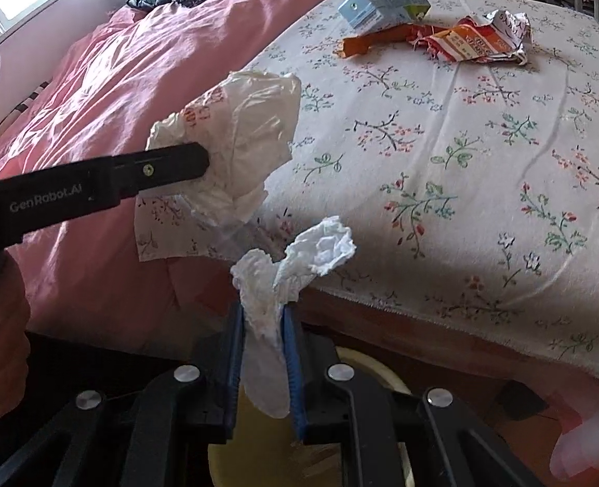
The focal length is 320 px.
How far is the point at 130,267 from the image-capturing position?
30.2 cm

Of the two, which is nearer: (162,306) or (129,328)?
(129,328)

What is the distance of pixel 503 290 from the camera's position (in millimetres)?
139

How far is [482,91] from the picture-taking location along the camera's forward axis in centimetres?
21.0

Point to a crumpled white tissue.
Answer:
(288, 271)

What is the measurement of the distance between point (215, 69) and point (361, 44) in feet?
0.616

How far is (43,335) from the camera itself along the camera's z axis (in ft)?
0.744

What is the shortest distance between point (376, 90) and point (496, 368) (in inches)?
11.34

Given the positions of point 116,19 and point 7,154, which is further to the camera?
point 116,19

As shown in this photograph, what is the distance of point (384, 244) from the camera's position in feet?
0.551

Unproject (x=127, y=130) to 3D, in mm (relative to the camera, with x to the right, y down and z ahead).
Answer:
(-189, -126, 303)

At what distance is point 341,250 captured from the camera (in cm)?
12.6

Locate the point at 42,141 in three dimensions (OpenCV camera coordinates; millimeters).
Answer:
(-458, -186, 417)

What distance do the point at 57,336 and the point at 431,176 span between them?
35.4cm

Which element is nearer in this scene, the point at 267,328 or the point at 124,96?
the point at 267,328

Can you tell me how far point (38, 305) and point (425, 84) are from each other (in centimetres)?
41.4

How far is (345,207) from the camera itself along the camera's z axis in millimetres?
182

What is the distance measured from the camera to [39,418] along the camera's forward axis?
182 millimetres
